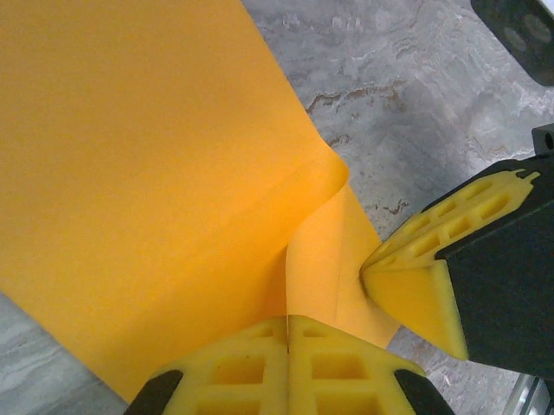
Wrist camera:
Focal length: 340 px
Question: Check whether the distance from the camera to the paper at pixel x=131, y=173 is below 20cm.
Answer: yes

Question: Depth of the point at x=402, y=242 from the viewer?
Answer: 12.8cm from the camera.

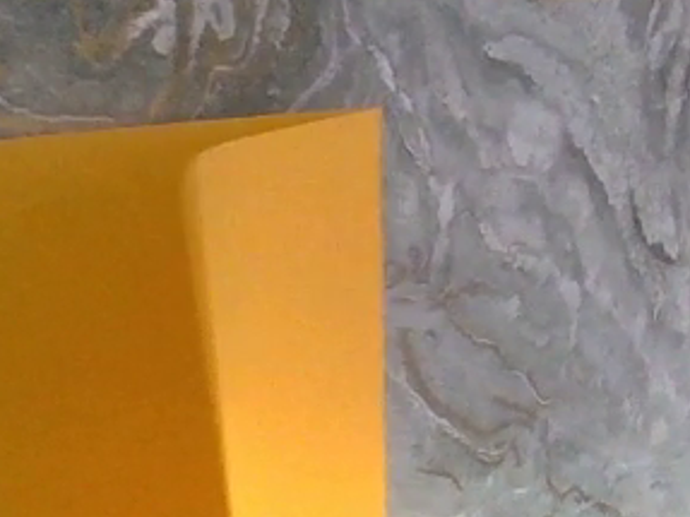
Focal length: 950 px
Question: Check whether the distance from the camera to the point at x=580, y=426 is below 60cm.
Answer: yes

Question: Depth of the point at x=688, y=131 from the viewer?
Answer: 28.5cm from the camera.

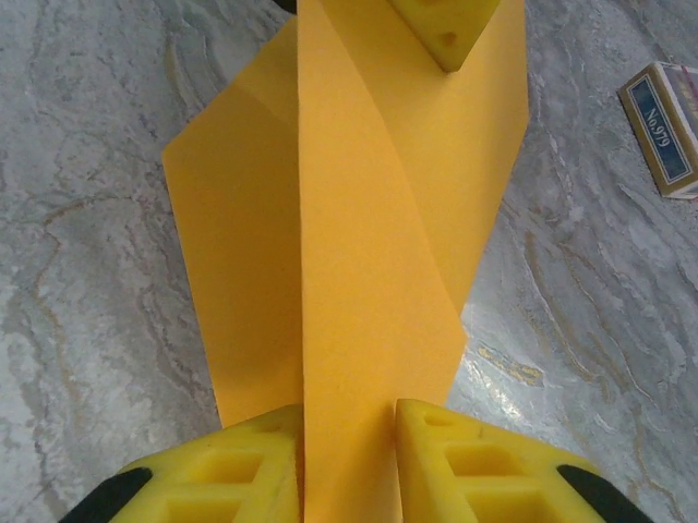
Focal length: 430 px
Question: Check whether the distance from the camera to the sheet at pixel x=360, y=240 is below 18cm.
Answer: yes

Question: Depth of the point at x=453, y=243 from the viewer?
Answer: 11.5cm from the camera.

